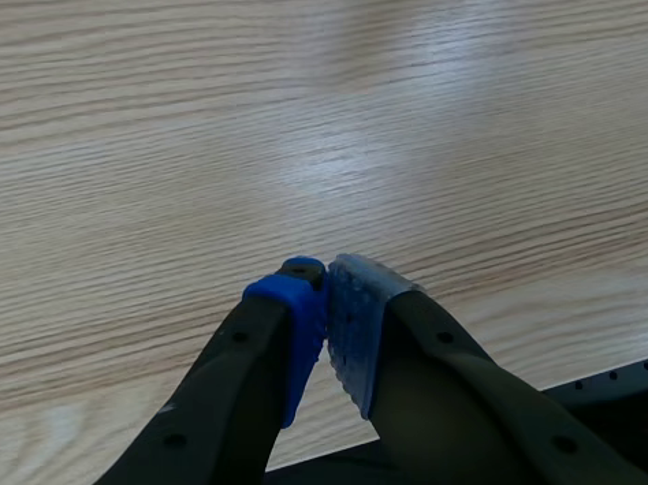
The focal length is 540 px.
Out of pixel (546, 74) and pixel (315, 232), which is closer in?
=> Pixel (315, 232).
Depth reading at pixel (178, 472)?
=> Approx. 2.8 inches.
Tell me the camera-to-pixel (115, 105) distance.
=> Approx. 7.2 inches.
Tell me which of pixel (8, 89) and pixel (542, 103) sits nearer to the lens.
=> Pixel (8, 89).
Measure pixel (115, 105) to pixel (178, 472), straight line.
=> Approx. 5.8 inches.
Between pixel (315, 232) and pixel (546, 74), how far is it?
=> Approx. 4.4 inches.
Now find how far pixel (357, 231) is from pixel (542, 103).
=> Approx. 3.6 inches.
